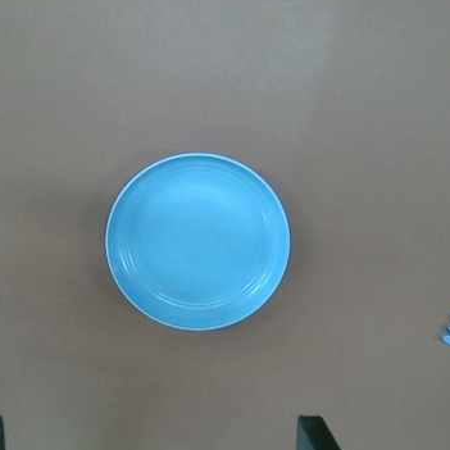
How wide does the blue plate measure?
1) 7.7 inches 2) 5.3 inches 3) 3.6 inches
1) 7.7 inches
